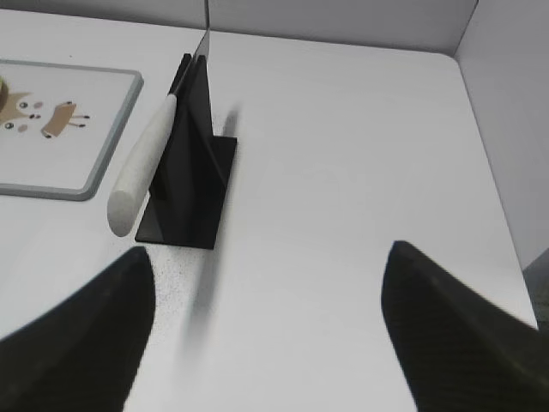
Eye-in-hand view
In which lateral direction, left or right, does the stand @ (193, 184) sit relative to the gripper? Left.
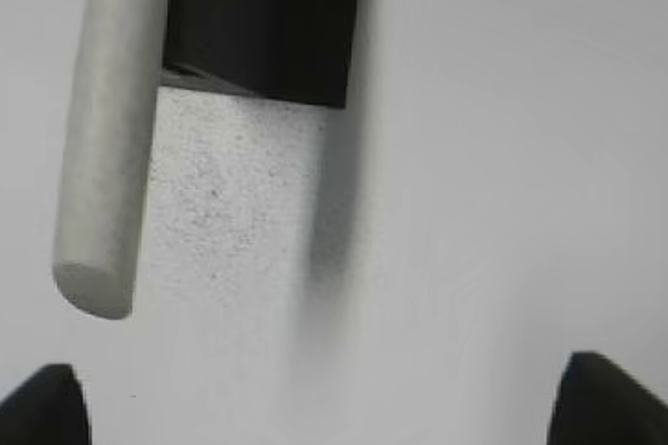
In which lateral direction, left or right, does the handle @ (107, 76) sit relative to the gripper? Left.
